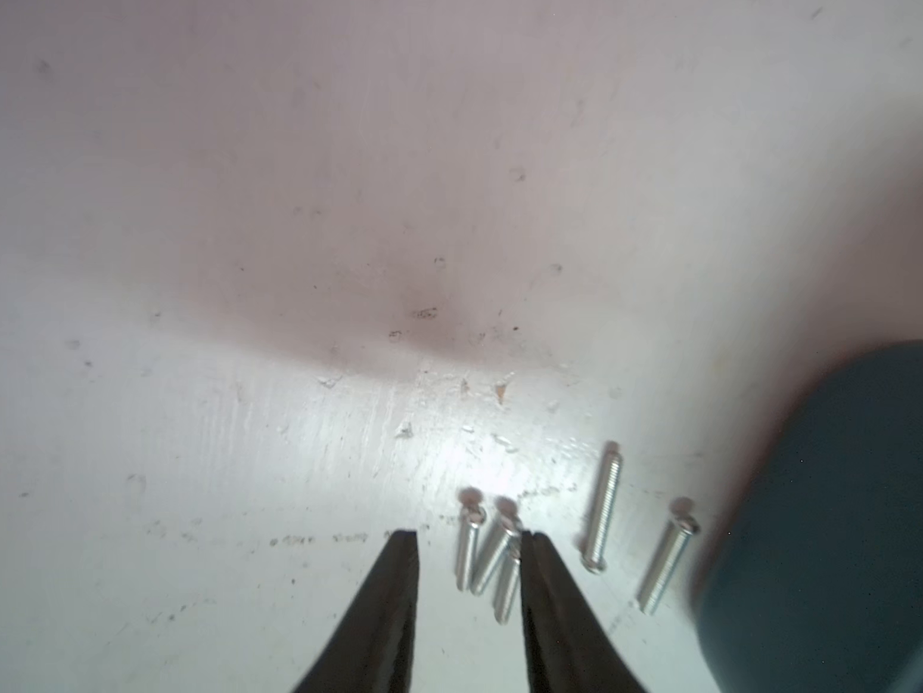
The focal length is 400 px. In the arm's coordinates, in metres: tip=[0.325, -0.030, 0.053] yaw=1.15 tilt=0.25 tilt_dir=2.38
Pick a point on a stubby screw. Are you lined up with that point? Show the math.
Stubby screw: at (502, 612)
Going straight down, the gripper lands at: (454, 452)
Gap right in the image ≈ 0.019 m
Gap up in the image ≈ -0.067 m
Image right, in the arm's axes = (cos(yaw), sin(yaw)) = (cos(1.15), sin(1.15)) = (0.408, 0.913)
Image up, in the arm's axes = (-sin(yaw), cos(yaw)) = (-0.913, 0.408)
Move = gap right × image right + gap up × image up = 0.019 × (0.408, 0.913) + (-0.067) × (-0.913, 0.408) = (0.069, -0.010) m
Target = tip + move = (0.325, -0.030) + (0.069, -0.010) = (0.394, -0.040) m
Distance to move = √(0.069² + (-0.010)²) = 0.070 m
Lined up (within 0.02 m)? 0.070 ≥ 0.02, so no
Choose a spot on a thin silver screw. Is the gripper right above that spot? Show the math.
Thin silver screw: at (681, 530)
Going straight down, the gripper lands at: (454, 452)
Gap right in the image ≈ 0.086 m
Gap up in the image ≈ -0.033 m
Image right, in the arm's axes = (cos(yaw), sin(yaw)) = (cos(1.15), sin(1.15)) = (0.408, 0.913)
Image up, in the arm's axes = (-sin(yaw), cos(yaw)) = (-0.913, 0.408)
Move = gap right × image right + gap up × image up = 0.086 × (0.408, 0.913) + (-0.033) × (-0.913, 0.408) = (0.065, 0.065) m
Target = tip + move = (0.325, -0.030) + (0.065, 0.065) = (0.390, 0.035) m
Distance to move = √(0.065² + 0.065²) = 0.092 m
Lined up (within 0.02 m)? 0.092 ≥ 0.02, so no
